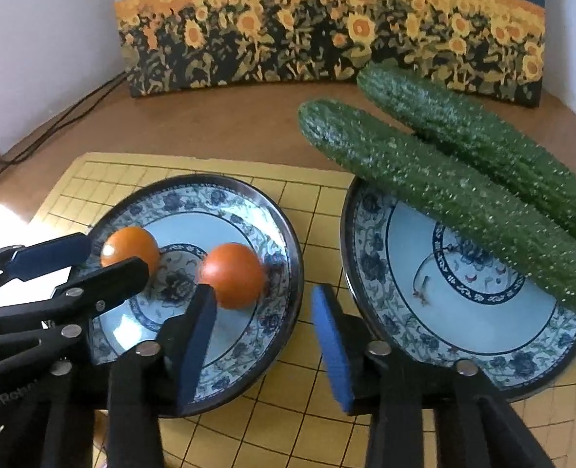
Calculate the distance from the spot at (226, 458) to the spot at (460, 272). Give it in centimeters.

~15 centimeters

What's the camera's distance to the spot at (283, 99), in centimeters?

~26 centimeters

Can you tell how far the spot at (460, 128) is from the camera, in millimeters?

~143 millimeters

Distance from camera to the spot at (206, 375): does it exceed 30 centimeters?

no

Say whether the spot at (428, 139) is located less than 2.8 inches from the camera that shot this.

no

